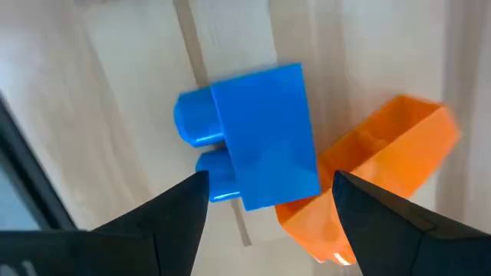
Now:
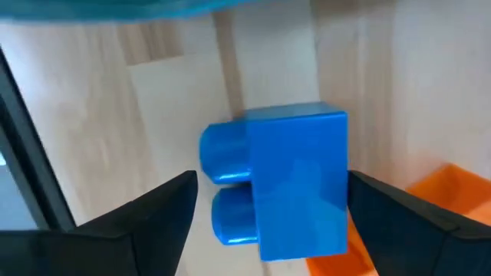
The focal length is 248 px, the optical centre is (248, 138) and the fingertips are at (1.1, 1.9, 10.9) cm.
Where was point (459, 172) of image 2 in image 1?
[410, 100]
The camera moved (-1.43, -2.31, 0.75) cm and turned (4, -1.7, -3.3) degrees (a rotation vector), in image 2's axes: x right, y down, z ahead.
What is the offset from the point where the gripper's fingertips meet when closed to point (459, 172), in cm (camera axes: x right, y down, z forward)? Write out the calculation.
In image 1: (410, 100)
Lens distortion: small
Without the rotation = (410, 100) rotated by (-4, 1.7, 3.3) degrees = (421, 127)
Parallax in y = 127 − 172 = -45 px
Pixels from centre = 127 − 138 = -11 px
Depth = (focal length × move down − pixels from centre × move ahead) ÷ parallax = (248 × (-2.31) − (-11) × 0.75) ÷ (-45) = (-572.88 − (-8.25)) ÷ (-45) = -564.63 ÷ (-45) = 12.5 cm
Right of the camera = (x − centre x) × depth ÷ focal length = (459 − 248) × 12.5 ÷ 248 = 10.6 cm
Down from the camera = (y − centre y) × depth ÷ focal length = (172 − 138) × 12.5 ÷ 248 = 1.7 cm
From the fingertips = (right, down, depth) − fingertips = (10.6, 1.7, 12.5) − (1.1, 1.9, 10.9) = (9.5, -0.2, 1.6) cm
If I closed now, would that point be between the fingertips? no
